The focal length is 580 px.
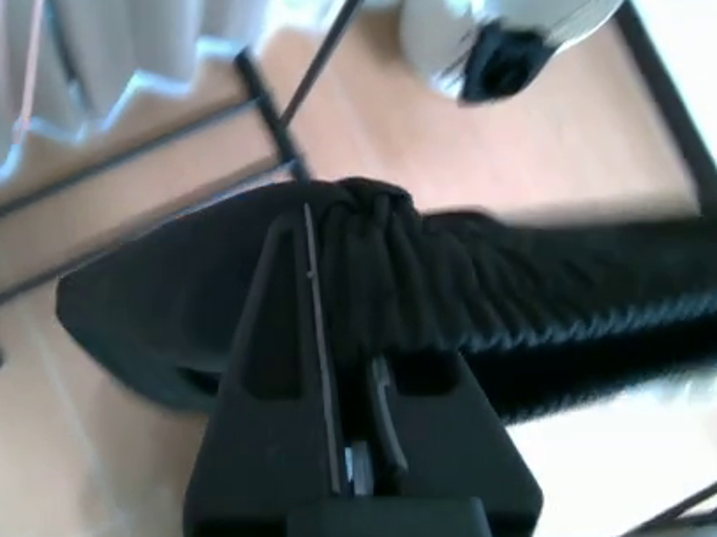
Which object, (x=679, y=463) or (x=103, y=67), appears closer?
(x=103, y=67)

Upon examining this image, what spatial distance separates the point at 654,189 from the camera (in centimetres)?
162.9

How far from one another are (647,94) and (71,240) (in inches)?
60.54

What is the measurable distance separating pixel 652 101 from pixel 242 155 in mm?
1148

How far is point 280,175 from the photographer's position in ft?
4.245

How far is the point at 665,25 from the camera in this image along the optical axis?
5.069ft

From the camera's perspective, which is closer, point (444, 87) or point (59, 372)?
point (59, 372)

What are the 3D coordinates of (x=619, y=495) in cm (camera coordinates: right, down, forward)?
(60.5, 53.4, 145.4)

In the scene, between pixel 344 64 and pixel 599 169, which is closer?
pixel 344 64

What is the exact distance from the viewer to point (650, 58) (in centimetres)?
161.9

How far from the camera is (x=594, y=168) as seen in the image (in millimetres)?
1575

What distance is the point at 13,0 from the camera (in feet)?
2.241

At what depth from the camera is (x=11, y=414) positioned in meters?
1.060

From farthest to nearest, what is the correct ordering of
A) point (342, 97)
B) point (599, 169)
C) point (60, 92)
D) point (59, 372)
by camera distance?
point (599, 169) > point (342, 97) > point (59, 372) > point (60, 92)

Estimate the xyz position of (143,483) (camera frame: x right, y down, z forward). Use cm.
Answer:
(-43.5, 43.4, 112.6)

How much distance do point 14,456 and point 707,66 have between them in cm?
180.9

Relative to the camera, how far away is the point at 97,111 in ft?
3.617

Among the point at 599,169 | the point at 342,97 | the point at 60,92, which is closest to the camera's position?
the point at 60,92

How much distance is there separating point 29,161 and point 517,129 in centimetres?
116.5

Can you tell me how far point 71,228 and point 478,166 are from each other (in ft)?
3.168

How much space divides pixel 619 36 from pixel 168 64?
123.8cm

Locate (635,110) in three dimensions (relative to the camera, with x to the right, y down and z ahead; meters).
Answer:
(0.738, -0.431, 1.643)

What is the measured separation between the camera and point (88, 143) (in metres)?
1.169
